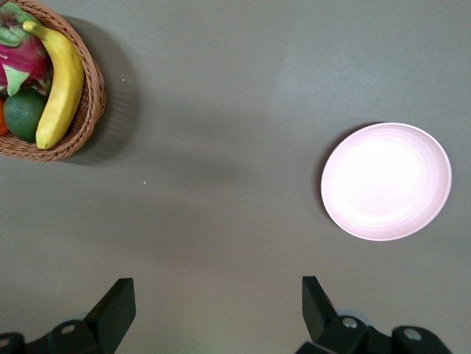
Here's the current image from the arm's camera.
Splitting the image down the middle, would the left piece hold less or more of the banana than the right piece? More
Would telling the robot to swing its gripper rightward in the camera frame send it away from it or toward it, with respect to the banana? Away from it
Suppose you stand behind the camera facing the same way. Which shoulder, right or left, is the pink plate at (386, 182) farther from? Left
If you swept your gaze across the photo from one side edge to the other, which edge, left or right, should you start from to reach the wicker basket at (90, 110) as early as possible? Left
